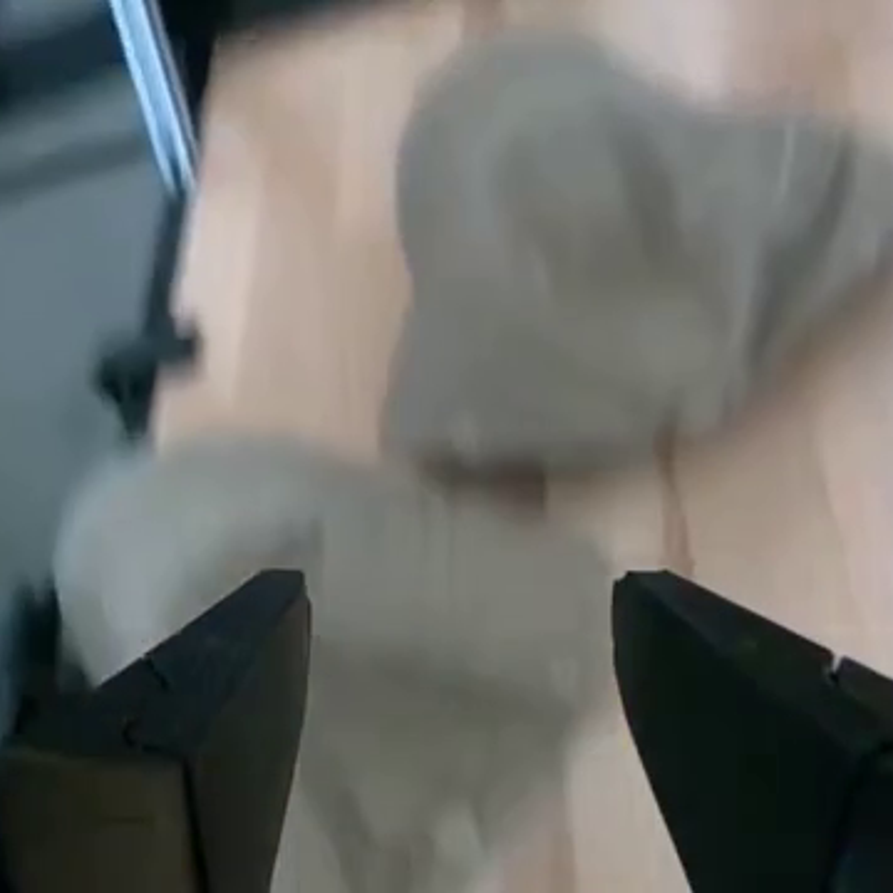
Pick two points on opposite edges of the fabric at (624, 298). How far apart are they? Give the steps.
Real size ≈ 13.2 cm
Edge pixels: (567, 465), (691, 107)
Size in the image = √((691 − 567)² + (465 − 107)²) = 379 px
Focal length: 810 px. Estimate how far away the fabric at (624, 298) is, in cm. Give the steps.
Distance from the camera = focal length × real size ÷ size in the image = 810 × 13.2 ÷ 379 = 28.2 cm
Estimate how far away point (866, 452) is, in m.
0.267
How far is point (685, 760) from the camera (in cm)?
8.4
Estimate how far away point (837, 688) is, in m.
0.069
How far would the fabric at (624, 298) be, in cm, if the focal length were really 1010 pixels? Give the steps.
Distance from the camera = focal length × real size ÷ size in the image = 1010 × 13.2 ÷ 379 = 35.2 cm
